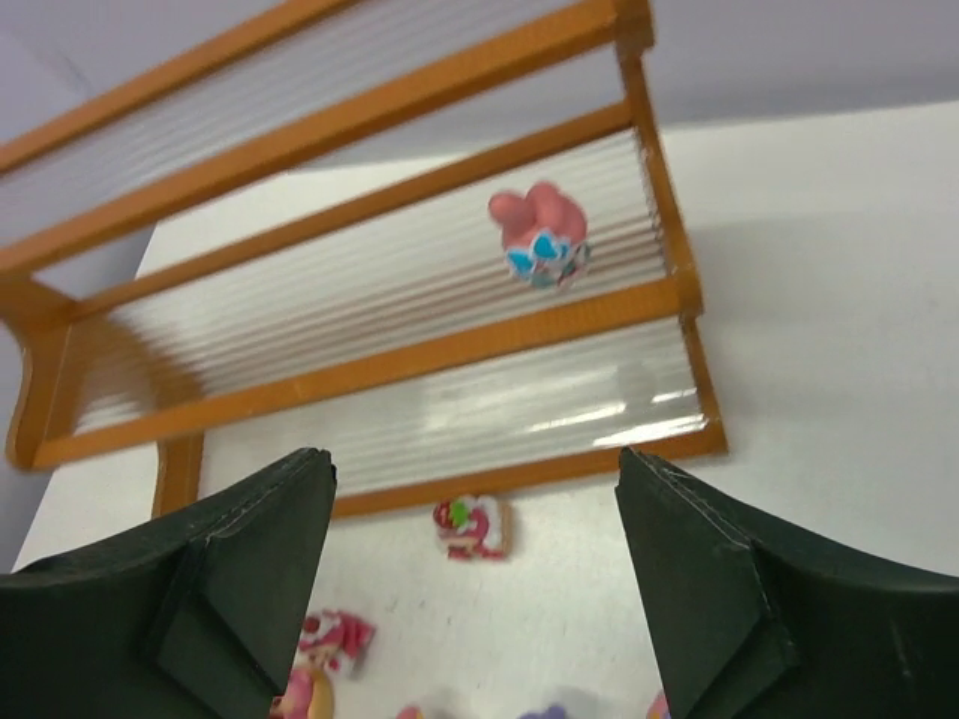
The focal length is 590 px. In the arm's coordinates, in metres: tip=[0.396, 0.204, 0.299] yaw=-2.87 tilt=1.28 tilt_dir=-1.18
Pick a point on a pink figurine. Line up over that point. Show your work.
Pink figurine: at (334, 637)
Spot straight below the gripper: (632, 536)
Error right in the image ≈ -0.208 m
Error up in the image ≈ -0.065 m
Image right, in the arm's axes = (cos(yaw), sin(yaw)) = (cos(-2.87), sin(-2.87)) = (-0.963, -0.268)
Image up, in the arm's axes = (-sin(yaw), cos(yaw)) = (0.268, -0.963)
Move = error right * image right + error up * image up = -0.208 * (-0.963, -0.268) + (-0.065) * (0.268, -0.963) = (0.183, 0.118) m
New position = tip + move = (0.396, 0.204) + (0.183, 0.118) = (0.579, 0.322) m
Distance to move = sqrt(0.183^2 + 0.118^2) = 0.218 m
Lined up before moving (within 0.02 m)? 0.218 >= 0.02, so no
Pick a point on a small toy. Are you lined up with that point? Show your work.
Small toy: at (471, 523)
Spot straight below the gripper: (632, 536)
Error right in the image ≈ -0.100 m
Error up in the image ≈ 0.008 m
Image right, in the arm's axes = (cos(yaw), sin(yaw)) = (cos(-2.87), sin(-2.87)) = (-0.963, -0.268)
Image up, in the arm's axes = (-sin(yaw), cos(yaw)) = (0.268, -0.963)
Move = error right * image right + error up * image up = -0.100 * (-0.963, -0.268) + 0.008 * (0.268, -0.963) = (0.098, 0.019) m
New position = tip + move = (0.396, 0.204) + (0.098, 0.019) = (0.494, 0.223) m
Distance to move = sqrt(0.098^2 + 0.019^2) = 0.100 m
Lined up (within 0.02 m)? 0.100 >= 0.02, so no
